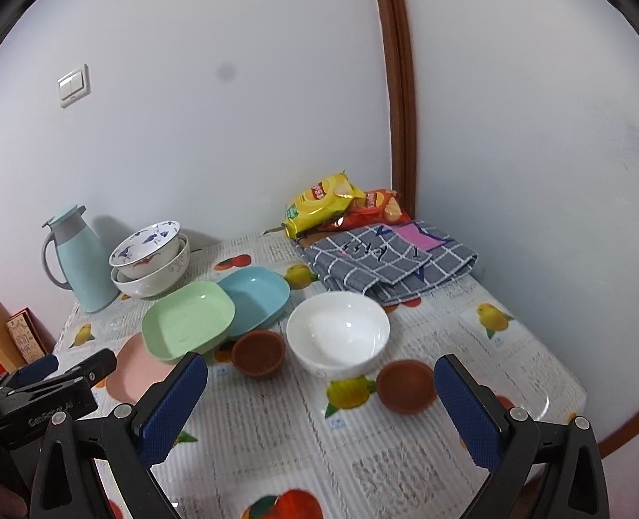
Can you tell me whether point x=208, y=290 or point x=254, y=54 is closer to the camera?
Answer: point x=208, y=290
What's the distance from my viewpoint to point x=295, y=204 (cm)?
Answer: 59
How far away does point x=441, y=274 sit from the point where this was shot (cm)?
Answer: 42
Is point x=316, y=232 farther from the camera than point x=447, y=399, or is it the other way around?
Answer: point x=316, y=232
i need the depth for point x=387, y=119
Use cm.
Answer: 66
